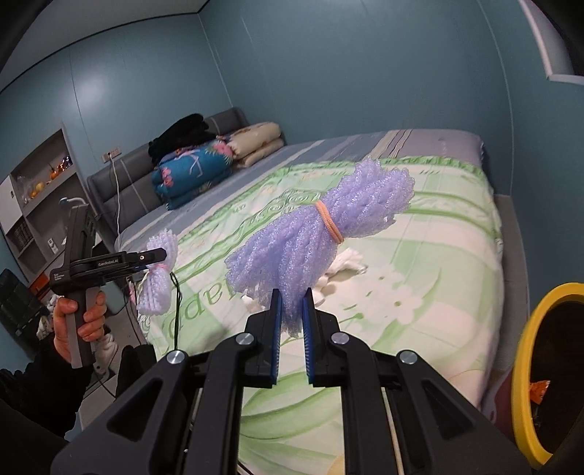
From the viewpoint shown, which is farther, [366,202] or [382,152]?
[382,152]

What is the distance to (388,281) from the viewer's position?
1.079 feet

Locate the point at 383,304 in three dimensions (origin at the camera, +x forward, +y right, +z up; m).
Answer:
(0.294, 0.130, -0.095)

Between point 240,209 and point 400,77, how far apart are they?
139.6cm

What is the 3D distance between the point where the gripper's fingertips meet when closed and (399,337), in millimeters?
193

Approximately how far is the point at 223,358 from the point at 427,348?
0.826ft

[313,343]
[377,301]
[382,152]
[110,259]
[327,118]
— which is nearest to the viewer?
[313,343]

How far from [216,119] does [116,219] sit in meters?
1.460

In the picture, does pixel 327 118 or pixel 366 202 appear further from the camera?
pixel 327 118

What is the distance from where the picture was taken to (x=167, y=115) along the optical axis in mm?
1776

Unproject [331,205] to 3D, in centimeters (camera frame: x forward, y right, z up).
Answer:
(12.7, 2.2, 1.8)

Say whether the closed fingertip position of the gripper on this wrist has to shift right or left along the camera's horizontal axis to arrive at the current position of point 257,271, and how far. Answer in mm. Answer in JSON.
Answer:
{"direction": "left", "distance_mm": 20}

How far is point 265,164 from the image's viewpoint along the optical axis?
5.483 ft

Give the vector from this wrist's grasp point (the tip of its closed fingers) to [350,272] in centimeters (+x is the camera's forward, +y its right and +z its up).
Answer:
(25.4, 10.1, -2.4)

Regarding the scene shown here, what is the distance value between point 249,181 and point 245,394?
129.7cm

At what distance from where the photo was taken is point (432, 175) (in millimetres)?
536

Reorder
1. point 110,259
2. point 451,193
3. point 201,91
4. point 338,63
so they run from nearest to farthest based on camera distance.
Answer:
point 110,259 < point 451,193 < point 338,63 < point 201,91

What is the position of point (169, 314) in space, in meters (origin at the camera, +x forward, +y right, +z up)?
(0.434, -0.281, -0.175)

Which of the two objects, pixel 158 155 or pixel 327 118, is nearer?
pixel 158 155

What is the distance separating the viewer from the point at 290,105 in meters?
1.844

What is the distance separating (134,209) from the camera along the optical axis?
161.6 centimetres

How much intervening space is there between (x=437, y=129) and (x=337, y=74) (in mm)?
856

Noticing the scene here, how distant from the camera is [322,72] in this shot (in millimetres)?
1447

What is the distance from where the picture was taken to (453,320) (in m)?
0.222

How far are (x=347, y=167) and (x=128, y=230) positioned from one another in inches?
68.35

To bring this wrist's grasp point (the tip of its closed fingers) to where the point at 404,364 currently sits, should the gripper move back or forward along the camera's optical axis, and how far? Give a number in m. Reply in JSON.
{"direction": "back", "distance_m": 0.067}

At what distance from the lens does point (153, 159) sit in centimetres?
149.6
